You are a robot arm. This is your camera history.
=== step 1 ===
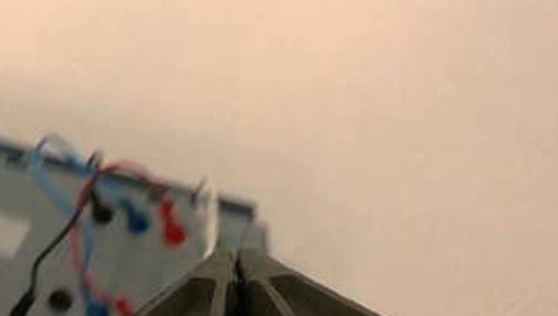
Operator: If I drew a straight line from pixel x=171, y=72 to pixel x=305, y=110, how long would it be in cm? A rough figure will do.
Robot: About 12 cm.
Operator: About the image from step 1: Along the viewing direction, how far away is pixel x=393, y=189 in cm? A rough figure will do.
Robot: About 49 cm.
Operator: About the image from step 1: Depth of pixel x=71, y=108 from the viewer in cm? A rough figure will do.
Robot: About 55 cm.
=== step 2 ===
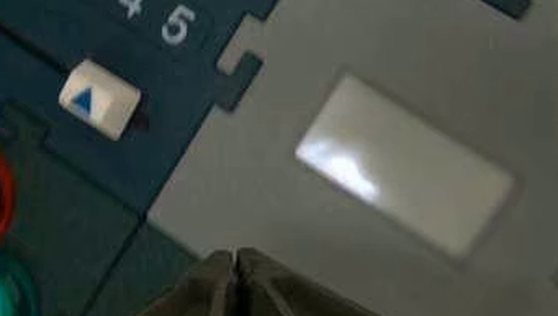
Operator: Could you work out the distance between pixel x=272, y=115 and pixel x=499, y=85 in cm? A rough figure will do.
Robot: About 6 cm.
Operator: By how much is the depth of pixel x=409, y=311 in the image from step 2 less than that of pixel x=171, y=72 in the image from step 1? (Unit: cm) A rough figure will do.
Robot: 38 cm.
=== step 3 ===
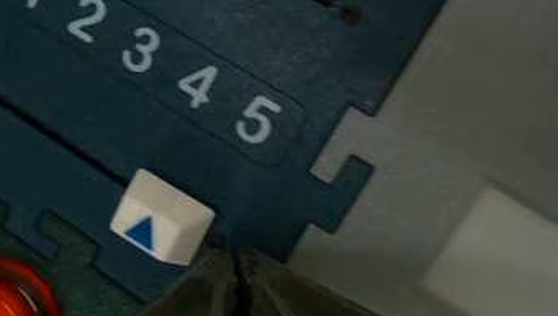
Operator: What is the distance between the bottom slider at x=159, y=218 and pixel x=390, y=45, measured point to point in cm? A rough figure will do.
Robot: About 6 cm.
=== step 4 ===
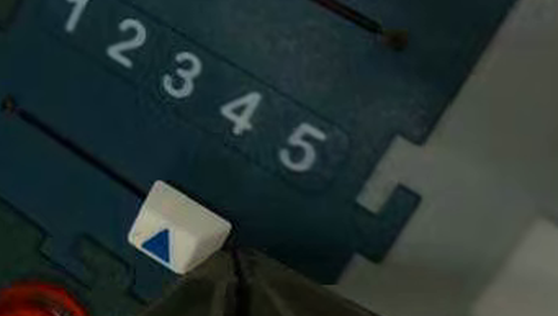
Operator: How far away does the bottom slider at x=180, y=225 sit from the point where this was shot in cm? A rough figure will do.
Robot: About 14 cm.
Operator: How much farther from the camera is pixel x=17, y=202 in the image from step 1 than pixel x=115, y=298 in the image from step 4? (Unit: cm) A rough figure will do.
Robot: 25 cm.
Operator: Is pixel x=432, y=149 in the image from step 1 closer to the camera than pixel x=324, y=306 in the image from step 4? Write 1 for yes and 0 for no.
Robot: 0
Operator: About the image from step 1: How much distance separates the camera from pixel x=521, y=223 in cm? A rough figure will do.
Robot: About 48 cm.
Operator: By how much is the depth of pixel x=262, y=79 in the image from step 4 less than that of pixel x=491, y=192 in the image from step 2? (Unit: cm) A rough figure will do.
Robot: 3 cm.
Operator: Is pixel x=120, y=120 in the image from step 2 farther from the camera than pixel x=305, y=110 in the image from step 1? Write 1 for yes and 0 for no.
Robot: 0
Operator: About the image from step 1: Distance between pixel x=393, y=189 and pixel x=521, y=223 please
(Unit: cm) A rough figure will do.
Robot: About 8 cm.
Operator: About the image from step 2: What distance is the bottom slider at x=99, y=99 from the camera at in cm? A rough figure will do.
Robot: About 17 cm.
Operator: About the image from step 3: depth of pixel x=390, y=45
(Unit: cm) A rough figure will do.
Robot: About 14 cm.
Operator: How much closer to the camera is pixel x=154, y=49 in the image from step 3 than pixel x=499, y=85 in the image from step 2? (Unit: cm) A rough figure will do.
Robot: 3 cm.
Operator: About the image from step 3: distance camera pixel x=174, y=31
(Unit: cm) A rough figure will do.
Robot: About 15 cm.
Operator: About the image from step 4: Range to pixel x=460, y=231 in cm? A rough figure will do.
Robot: About 14 cm.
